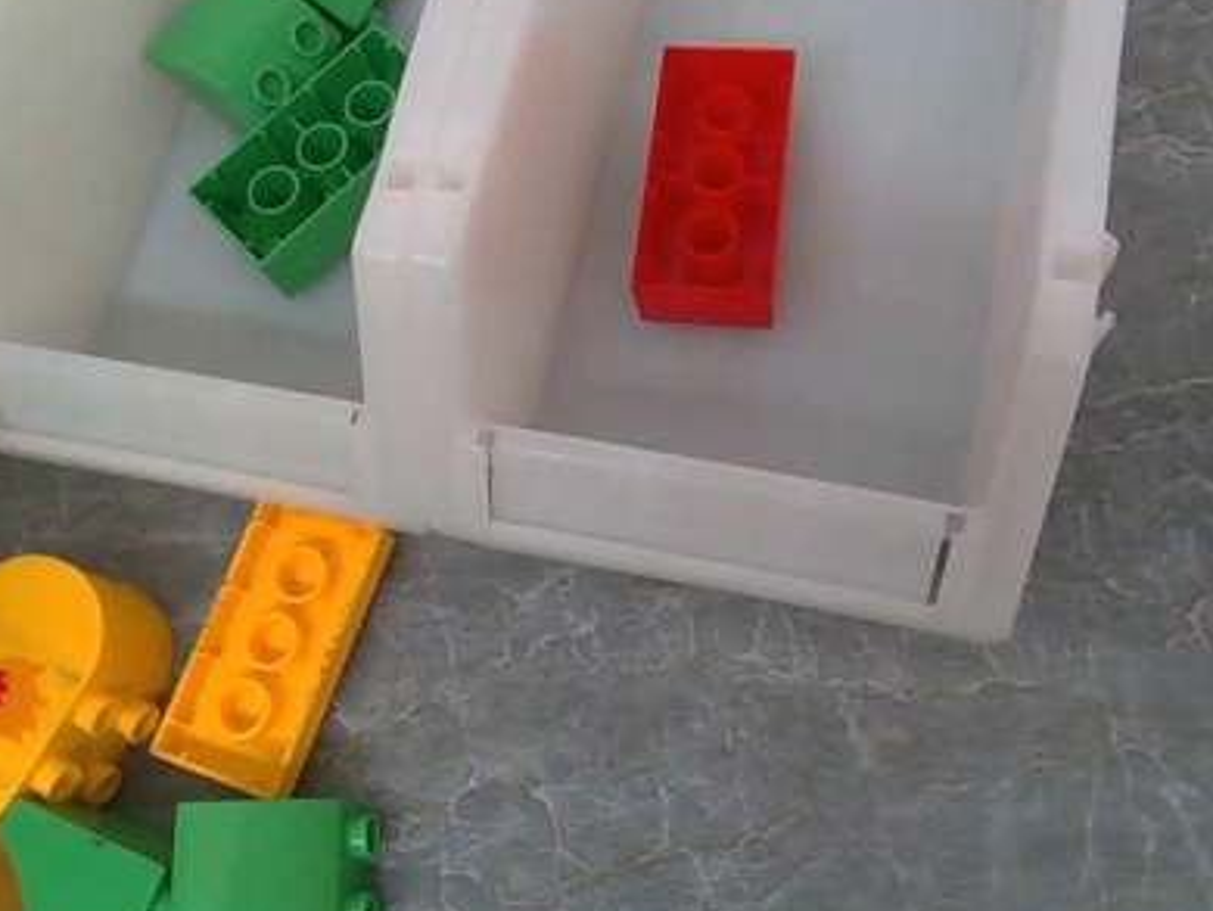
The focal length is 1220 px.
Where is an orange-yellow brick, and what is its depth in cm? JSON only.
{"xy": [269, 657], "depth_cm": 27.6}
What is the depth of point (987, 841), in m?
0.250
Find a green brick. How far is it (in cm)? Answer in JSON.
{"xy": [278, 890], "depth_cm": 24.4}
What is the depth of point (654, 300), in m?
0.278
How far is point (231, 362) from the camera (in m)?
0.307
